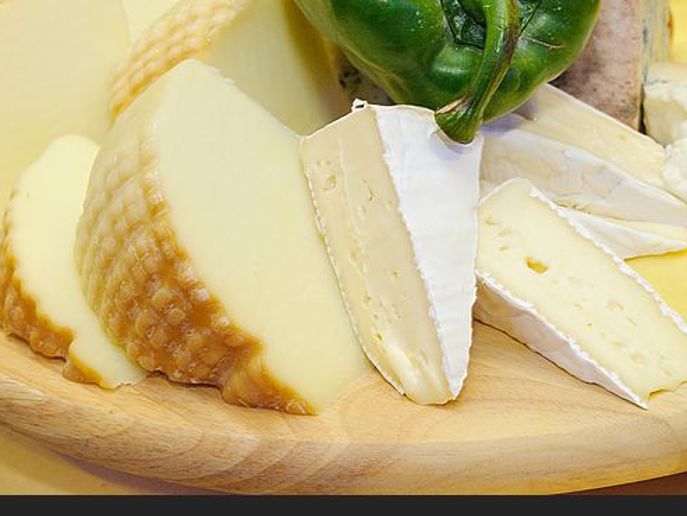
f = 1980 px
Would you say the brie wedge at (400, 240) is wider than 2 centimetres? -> yes
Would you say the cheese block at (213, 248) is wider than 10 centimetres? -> no
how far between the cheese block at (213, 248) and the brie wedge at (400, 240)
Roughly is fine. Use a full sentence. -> From the cheese block at (213, 248) to the brie wedge at (400, 240) it is 5 centimetres.
